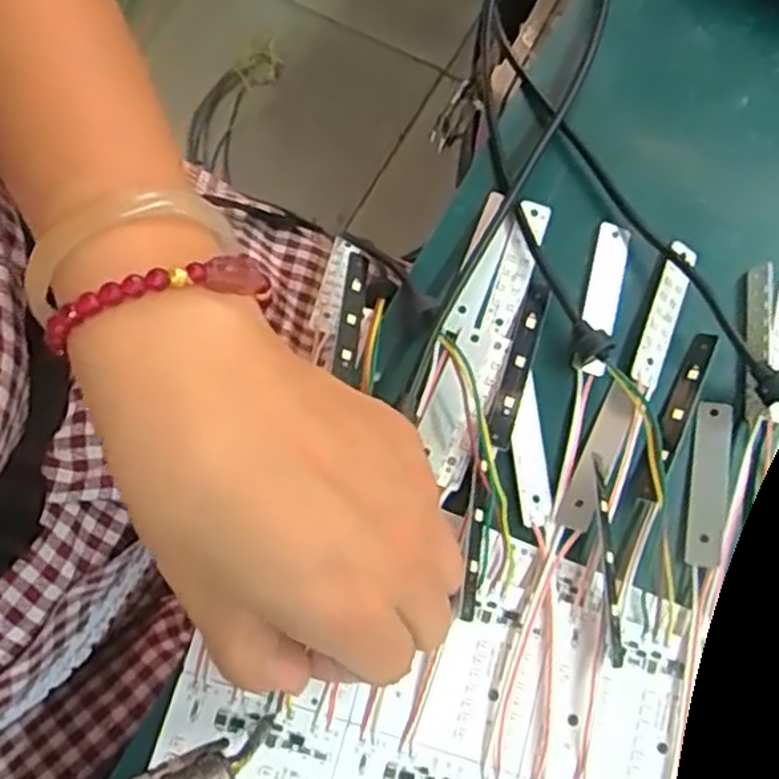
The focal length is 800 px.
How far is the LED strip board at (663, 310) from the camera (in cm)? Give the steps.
Edge pixels: (686, 245), (640, 391)
Physical size ~ 5.7 cm
Apparent size = sqrt((686 - 640)**2 + (391 - 245)**2) = 153 px
Distance from the camera = focal length * physical size / apparent size = 800 * 5.7 / 153 = 29.8 cm
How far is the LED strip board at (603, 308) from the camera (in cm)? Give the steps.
Edge pixels: (617, 225), (587, 373)
Physical size ~ 5.6 cm
Apparent size = sqrt((617 - 587)**2 + (373 - 225)**2) = 151 px
Distance from the camera = focal length * physical size / apparent size = 800 * 5.6 / 151 = 29.7 cm
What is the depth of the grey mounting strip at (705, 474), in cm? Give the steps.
Edge pixels: (716, 401), (702, 568)
Physical size ~ 5.9 cm
Apparent size = sqrt((716 - 702)**2 + (568 - 401)**2) = 168 px
Distance from the camera = focal length * physical size / apparent size = 800 * 5.9 / 168 = 28.1 cm
